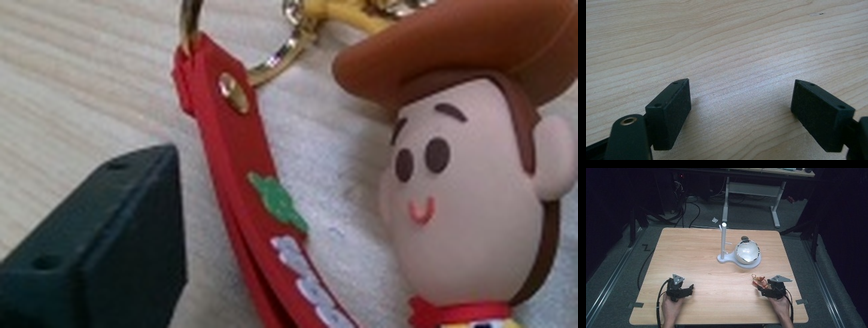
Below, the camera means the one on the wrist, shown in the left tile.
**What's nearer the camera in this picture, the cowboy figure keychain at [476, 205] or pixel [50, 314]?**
Closer: pixel [50, 314]

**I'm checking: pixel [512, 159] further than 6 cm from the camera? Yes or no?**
yes

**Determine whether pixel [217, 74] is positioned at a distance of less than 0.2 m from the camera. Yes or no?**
yes

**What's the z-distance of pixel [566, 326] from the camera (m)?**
Estimated at 0.100 m.

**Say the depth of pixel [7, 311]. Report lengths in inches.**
Roughly 2.6 in.

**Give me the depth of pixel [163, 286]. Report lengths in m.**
Its depth is about 0.087 m.

